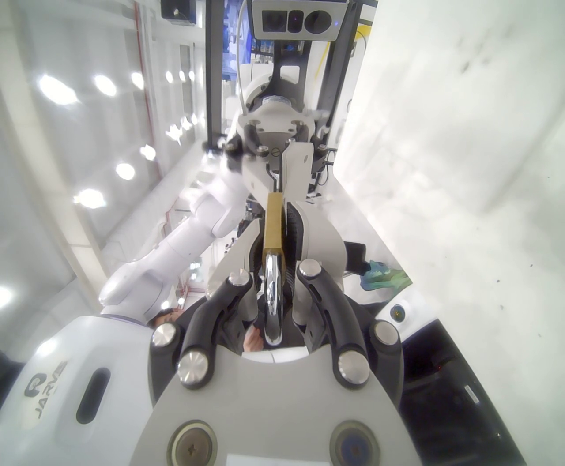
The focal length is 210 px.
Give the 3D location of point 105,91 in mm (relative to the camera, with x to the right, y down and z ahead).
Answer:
(-3242, -2530, 3774)

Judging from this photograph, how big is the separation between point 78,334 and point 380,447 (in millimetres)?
454

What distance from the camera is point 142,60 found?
4292 mm

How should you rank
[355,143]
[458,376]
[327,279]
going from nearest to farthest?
[327,279] < [355,143] < [458,376]

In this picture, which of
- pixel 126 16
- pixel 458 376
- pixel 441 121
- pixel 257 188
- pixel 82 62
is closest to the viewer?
pixel 257 188

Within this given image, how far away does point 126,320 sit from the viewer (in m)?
0.412

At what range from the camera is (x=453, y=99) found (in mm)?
216

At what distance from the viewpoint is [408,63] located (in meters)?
0.289

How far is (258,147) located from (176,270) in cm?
44.1

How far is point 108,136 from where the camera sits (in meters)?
3.995

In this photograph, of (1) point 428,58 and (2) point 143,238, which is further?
(2) point 143,238

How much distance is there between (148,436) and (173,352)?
2.3cm

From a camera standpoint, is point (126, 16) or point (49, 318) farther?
point (126, 16)

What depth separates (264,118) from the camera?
0.626ft

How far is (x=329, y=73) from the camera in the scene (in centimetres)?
126.3

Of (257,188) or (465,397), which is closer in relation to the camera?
(257,188)

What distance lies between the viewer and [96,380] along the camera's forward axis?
0.272 metres

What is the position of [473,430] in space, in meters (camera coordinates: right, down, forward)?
(0.457, 0.477, 0.425)

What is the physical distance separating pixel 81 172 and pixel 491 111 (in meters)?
5.084

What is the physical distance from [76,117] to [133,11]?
102.48 inches

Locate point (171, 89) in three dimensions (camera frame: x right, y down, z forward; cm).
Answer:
(-265.7, -338.2, 513.0)

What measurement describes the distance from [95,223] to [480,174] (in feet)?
17.396

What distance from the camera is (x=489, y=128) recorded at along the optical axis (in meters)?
0.179
